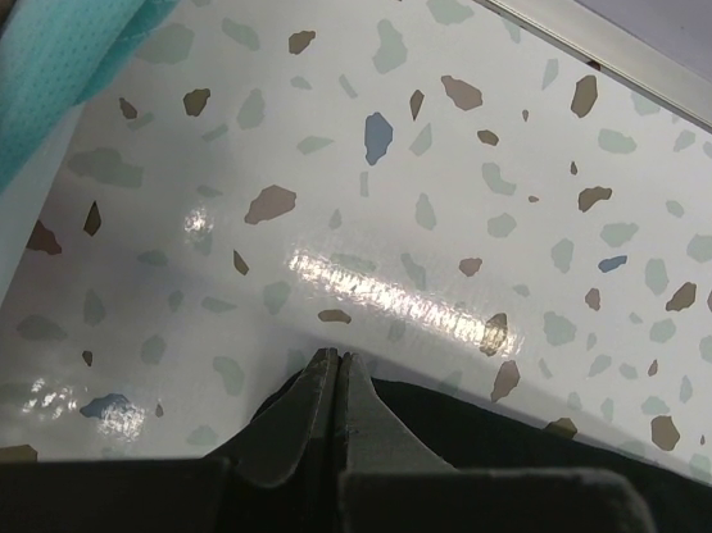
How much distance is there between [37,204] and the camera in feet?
0.311

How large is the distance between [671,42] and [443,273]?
0.159 metres

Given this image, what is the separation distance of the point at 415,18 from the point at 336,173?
0.247ft

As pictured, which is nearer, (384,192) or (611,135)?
(384,192)

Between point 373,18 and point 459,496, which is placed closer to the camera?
point 459,496

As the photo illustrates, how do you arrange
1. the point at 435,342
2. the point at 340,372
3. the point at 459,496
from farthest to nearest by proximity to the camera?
the point at 435,342 → the point at 340,372 → the point at 459,496

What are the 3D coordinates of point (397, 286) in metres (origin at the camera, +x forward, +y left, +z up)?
(0.219, -0.018, -0.009)

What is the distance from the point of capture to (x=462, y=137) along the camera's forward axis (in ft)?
0.728

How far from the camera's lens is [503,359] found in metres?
0.231

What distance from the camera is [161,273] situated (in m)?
0.200

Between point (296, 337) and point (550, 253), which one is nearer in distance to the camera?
point (296, 337)

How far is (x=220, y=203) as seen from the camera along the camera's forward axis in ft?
0.666

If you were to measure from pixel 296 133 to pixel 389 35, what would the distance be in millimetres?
58

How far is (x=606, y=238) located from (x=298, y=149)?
0.152 m

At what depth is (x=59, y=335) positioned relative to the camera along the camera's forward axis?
19.4cm

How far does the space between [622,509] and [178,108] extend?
0.668 feet

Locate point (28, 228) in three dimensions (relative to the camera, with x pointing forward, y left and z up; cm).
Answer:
(9.5, 6.2, 0.7)

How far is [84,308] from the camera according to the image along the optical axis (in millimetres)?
195

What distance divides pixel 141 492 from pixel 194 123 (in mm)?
189

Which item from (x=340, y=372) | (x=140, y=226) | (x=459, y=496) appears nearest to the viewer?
(x=459, y=496)

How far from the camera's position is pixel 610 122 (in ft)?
0.774

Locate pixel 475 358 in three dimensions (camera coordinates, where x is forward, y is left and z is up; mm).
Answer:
(228, -55, -42)

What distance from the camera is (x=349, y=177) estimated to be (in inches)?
8.38
